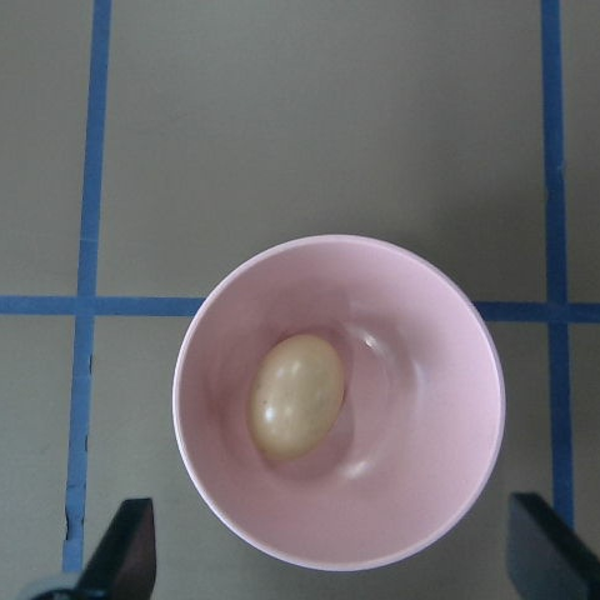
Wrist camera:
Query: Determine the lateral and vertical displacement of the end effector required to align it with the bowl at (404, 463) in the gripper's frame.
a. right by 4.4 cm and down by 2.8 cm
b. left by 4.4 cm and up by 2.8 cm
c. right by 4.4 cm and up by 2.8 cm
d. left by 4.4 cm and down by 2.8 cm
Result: a.
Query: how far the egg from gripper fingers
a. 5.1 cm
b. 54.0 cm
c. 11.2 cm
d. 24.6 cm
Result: c.
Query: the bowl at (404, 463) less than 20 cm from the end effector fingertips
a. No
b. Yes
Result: b.
